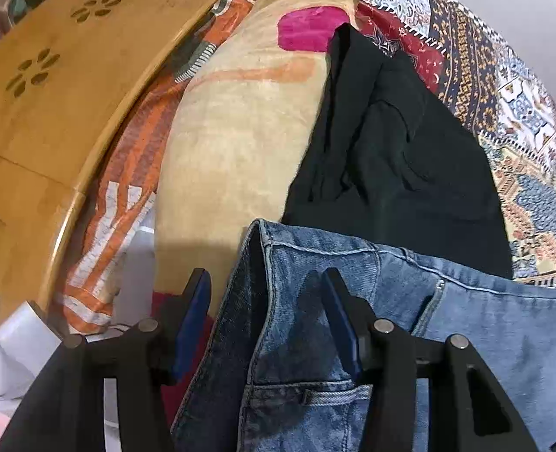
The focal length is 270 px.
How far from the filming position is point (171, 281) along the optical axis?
0.458 feet

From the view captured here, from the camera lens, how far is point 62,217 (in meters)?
0.15

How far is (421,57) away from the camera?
26.3 cm

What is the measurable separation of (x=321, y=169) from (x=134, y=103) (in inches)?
7.02

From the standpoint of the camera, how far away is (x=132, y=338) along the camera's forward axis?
65 mm

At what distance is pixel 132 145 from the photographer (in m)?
0.21

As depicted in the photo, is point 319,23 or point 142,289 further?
point 319,23

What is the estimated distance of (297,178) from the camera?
177 millimetres

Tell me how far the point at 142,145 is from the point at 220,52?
0.452 ft

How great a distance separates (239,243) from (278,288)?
0.05 meters

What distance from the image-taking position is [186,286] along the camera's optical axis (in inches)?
3.75

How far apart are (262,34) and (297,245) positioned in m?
0.26

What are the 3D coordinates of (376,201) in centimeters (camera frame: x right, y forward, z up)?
(7.4, 19.0, 1.8)

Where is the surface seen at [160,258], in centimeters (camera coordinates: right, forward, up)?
(-6.9, 14.5, -2.0)

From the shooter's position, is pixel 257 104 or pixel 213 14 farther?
pixel 213 14

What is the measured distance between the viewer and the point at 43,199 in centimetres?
14.8

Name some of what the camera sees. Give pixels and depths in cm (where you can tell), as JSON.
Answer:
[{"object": "wooden lap tray", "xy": [40, 101]}, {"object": "black folded garment", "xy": [395, 157], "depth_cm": 20.6}]

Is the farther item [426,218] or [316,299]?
[426,218]
